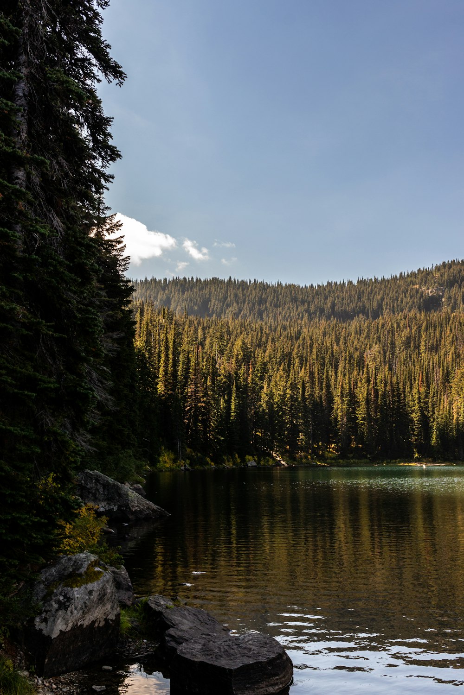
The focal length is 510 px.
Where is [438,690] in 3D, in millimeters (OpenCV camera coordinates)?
(4400, 7313, 10867)

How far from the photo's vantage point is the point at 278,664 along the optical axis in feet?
35.4

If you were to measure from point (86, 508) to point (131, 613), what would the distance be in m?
4.70

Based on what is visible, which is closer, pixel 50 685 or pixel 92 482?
pixel 50 685

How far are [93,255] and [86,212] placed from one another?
13.7 ft

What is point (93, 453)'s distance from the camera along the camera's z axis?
33.9 metres

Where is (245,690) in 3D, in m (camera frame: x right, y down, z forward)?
(0.27, 6.77, 10.08)

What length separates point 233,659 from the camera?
10.5 meters

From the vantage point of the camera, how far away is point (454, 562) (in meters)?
22.9

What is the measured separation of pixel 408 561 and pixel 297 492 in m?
31.7

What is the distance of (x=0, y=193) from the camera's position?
1082 centimetres

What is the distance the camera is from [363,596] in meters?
17.9

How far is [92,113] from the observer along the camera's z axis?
49.7 ft

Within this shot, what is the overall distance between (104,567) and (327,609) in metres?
7.68

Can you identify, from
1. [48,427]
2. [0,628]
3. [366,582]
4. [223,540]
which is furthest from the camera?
[223,540]

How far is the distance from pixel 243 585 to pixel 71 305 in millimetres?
12629

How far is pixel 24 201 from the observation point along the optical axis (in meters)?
11.5

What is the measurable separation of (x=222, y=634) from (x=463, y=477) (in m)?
74.4

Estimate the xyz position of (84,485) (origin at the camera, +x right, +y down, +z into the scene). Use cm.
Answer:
(-892, 836, 3081)

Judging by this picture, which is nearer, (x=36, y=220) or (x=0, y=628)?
(x=0, y=628)

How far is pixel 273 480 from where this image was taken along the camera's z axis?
71375mm

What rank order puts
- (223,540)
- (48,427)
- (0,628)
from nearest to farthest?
1. (0,628)
2. (48,427)
3. (223,540)

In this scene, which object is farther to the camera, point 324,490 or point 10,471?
point 324,490
